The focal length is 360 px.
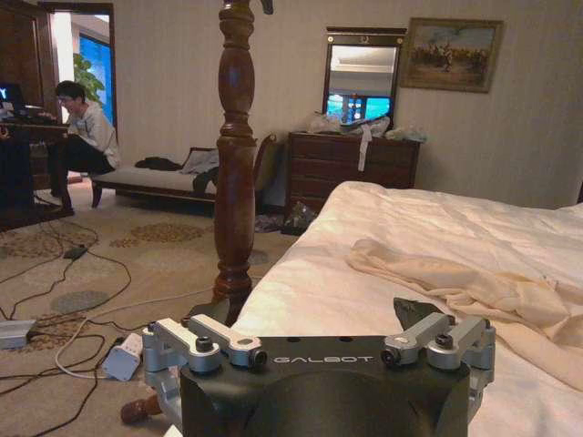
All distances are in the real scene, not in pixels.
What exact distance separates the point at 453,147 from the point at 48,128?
11.987 ft

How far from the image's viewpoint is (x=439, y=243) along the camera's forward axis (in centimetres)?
82.2

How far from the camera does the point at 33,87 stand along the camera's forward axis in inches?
159.27

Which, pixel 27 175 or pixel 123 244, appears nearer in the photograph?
pixel 123 244

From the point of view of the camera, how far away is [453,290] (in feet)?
1.76

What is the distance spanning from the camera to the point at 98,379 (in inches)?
47.40

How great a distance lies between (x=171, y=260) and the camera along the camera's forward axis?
93.01 inches

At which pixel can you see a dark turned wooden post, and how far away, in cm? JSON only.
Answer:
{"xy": [235, 155], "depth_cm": 80.0}

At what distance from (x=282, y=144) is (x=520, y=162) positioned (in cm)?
232.6

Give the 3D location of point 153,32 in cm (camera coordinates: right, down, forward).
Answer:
(-153.0, -209.4, 389.7)

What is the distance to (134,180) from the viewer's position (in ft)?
11.29

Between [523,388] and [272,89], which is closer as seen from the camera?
[523,388]

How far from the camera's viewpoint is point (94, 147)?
3262 mm

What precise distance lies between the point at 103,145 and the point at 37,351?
2.46 m

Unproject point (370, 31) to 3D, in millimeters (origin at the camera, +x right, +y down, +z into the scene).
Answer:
(741, -1845, 3424)

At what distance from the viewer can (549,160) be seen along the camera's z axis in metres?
3.43

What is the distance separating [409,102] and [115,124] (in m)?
3.32

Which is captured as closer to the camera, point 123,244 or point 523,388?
point 523,388

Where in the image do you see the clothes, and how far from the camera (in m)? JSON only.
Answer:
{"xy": [455, 274], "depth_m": 0.552}
